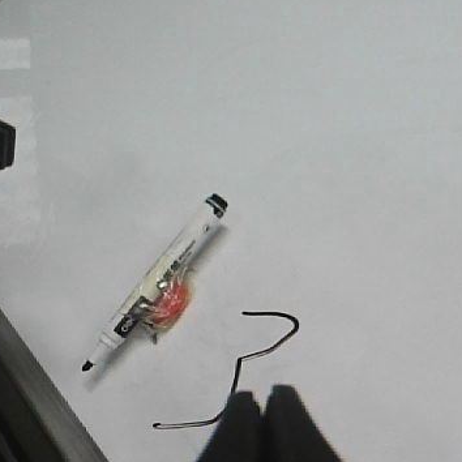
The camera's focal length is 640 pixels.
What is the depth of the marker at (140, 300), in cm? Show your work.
Physical span ≈ 13.7 cm
Endpoints: (84, 371), (223, 200)
Apparent span = √((223 - 84)² + (371 - 200)²) = 220 px
Depth = focal length · physical span / apparent span = 640 · 13.7 / 220 = 39.9 cm
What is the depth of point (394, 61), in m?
0.439
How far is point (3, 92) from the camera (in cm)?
69.5
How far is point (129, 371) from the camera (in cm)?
40.2
